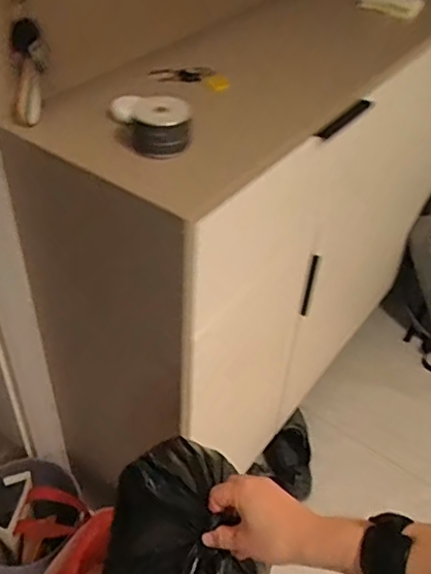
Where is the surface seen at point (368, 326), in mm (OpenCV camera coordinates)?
(443, 114, 1723)

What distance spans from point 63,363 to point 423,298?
1068 millimetres

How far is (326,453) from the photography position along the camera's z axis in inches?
59.10

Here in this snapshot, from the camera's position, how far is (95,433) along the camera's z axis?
1.054 meters

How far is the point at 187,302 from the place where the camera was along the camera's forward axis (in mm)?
718

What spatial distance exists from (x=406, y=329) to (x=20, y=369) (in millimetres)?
1136

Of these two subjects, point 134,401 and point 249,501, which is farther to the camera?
point 134,401

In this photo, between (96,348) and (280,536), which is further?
(96,348)

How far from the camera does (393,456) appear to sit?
1.496 meters

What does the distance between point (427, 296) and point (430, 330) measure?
11.4 centimetres

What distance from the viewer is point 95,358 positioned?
913 millimetres

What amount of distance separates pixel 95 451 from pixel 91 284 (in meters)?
0.421

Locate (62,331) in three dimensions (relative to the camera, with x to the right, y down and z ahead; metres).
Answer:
(-0.242, 0.070, 0.930)

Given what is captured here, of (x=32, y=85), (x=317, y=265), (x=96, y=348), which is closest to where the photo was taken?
(x=32, y=85)

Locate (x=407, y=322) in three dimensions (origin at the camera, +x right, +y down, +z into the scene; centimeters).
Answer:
(55.3, 10.1, 171.3)

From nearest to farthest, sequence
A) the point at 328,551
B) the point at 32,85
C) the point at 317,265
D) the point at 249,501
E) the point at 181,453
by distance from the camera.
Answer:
the point at 328,551, the point at 249,501, the point at 181,453, the point at 32,85, the point at 317,265

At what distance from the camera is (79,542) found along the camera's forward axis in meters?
1.066

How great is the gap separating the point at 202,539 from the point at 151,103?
49.2 centimetres

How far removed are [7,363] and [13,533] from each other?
321 millimetres

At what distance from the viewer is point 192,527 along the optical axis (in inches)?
22.77

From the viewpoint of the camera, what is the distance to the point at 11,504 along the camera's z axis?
108.7 cm

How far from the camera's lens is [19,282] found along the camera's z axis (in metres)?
0.916

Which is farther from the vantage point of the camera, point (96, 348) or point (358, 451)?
point (358, 451)
